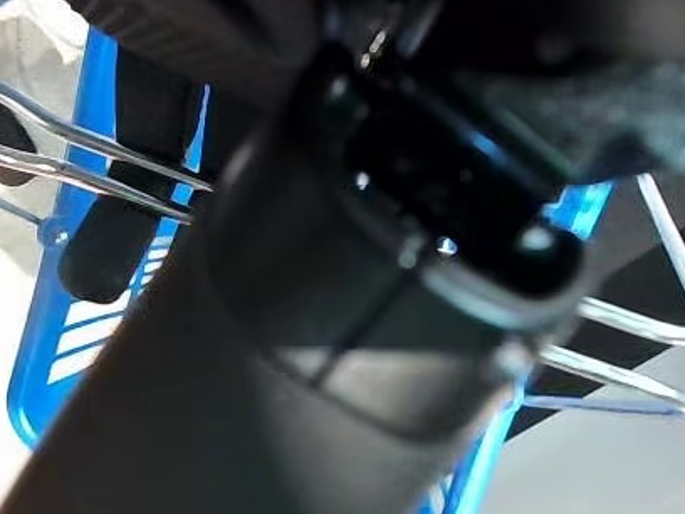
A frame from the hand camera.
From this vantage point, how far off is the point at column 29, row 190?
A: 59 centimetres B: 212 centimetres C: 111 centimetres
A

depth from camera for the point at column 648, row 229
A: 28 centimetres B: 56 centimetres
B

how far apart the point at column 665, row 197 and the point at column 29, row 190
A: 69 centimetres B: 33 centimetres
A

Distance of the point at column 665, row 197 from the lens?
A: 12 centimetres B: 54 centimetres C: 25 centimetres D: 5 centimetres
B

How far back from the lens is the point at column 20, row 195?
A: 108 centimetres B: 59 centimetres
B

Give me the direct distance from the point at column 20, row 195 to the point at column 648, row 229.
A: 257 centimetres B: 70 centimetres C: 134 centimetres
B

